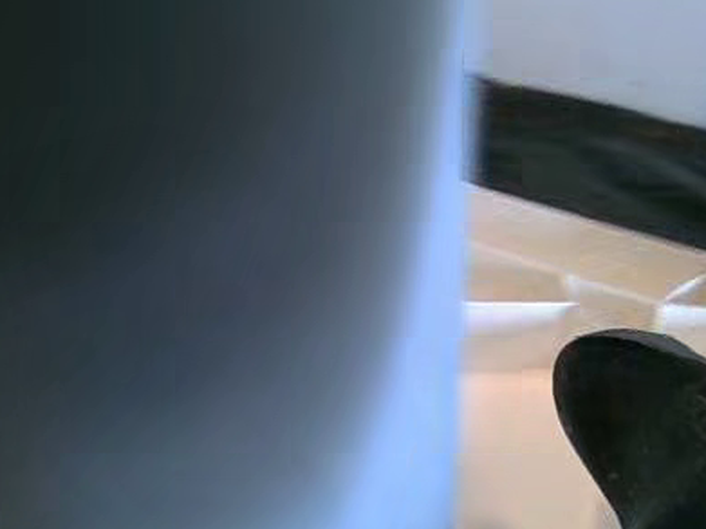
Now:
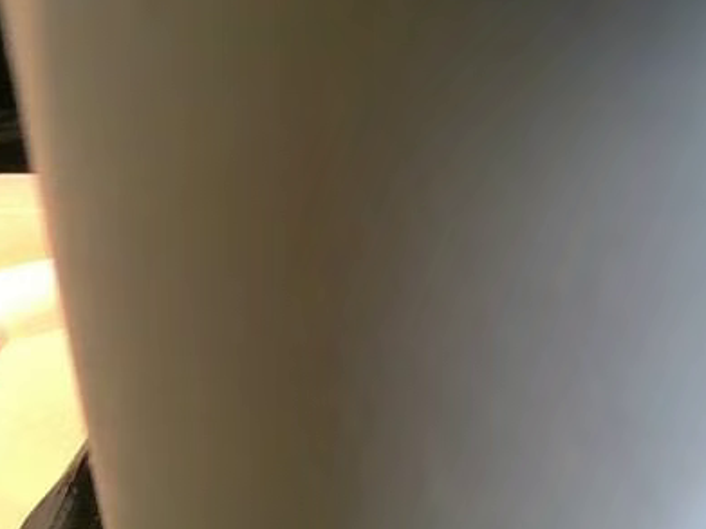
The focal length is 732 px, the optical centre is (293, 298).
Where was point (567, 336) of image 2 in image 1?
out of view
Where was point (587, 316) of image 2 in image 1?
out of view
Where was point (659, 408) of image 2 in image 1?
out of view
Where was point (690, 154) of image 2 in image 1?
out of view
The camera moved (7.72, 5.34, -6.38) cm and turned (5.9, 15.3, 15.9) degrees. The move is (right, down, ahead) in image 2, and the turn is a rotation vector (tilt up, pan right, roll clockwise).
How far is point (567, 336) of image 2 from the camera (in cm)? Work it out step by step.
Same point in image 1: out of view, so can't triangulate
Estimated depth ≈ 4.7 cm
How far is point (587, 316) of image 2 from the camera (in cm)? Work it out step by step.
Same point in image 1: out of view, so can't triangulate
Estimated depth ≈ 4.7 cm
